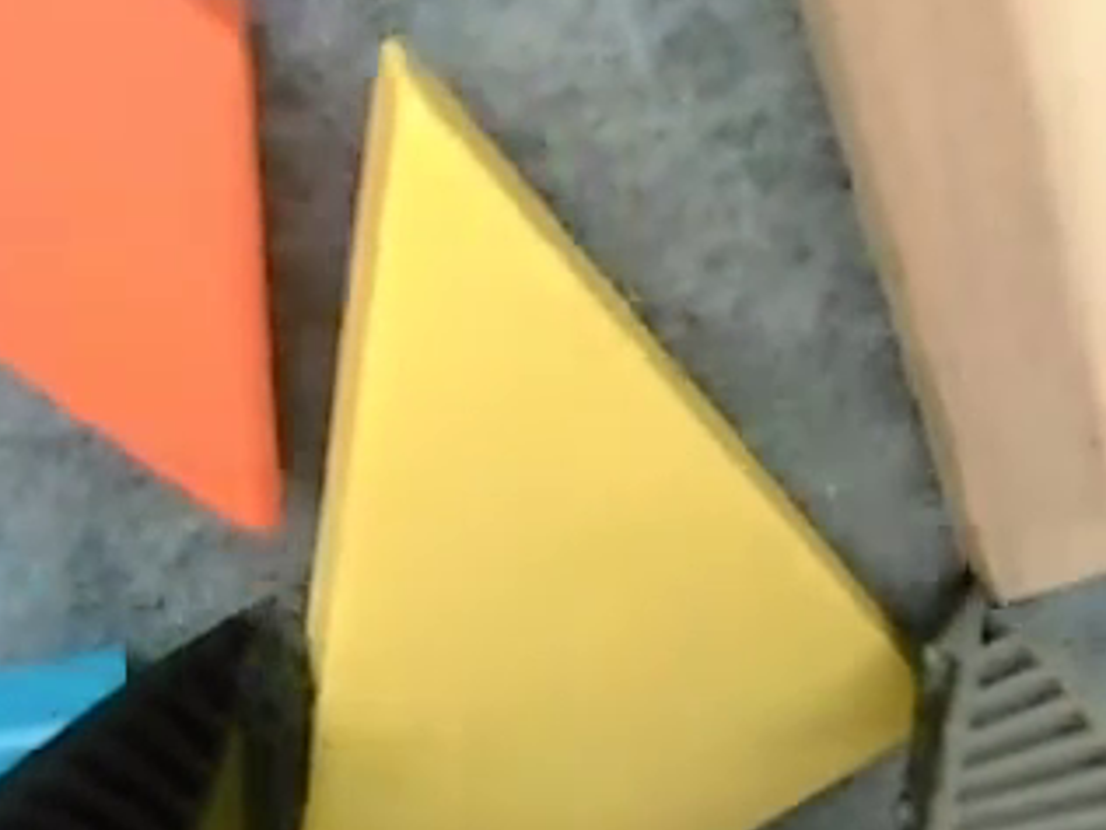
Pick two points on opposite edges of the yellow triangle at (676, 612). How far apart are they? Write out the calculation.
Actual span ≈ 4.3 cm
Edges: (314, 571), (902, 639)
Span in the image = √((902 - 314)² + (639 - 571)²) = 592 px
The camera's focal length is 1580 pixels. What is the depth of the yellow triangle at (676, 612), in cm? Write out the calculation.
Distance from the camera = focal length × actual span / span in the image = 1580 × 4.3 / 592 = 11.5 cm
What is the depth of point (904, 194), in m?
0.092
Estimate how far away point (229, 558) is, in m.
0.115
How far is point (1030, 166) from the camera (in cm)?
9.1
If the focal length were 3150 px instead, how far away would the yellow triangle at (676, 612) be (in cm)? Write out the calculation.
Distance from the camera = focal length × actual span / span in the image = 3150 × 4.3 / 592 = 22.9 cm
